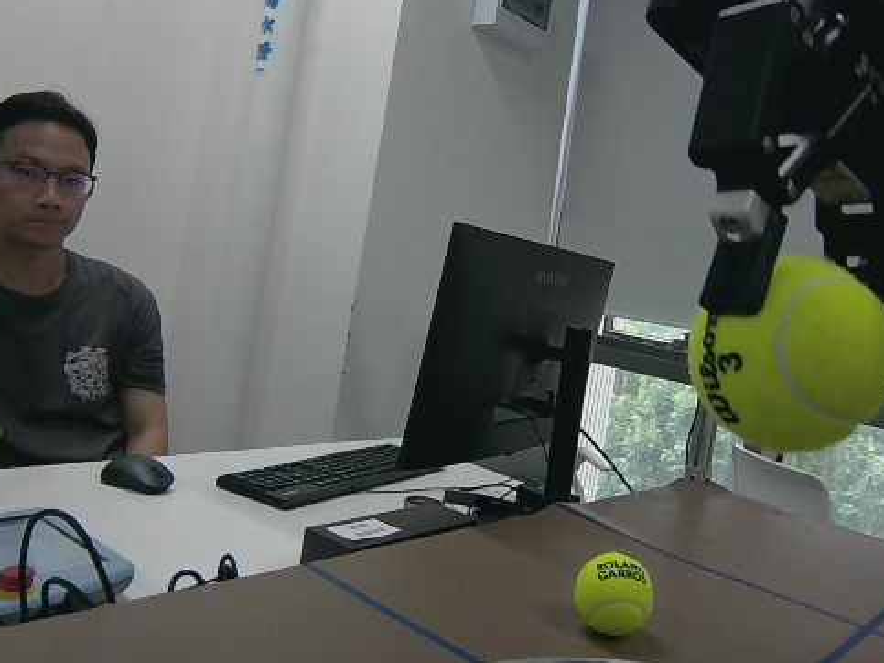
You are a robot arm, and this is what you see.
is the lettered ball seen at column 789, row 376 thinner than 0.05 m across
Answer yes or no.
No
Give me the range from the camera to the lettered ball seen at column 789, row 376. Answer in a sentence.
Relative to the camera, the lettered ball seen at column 789, row 376 sits at a depth of 10.5 in.
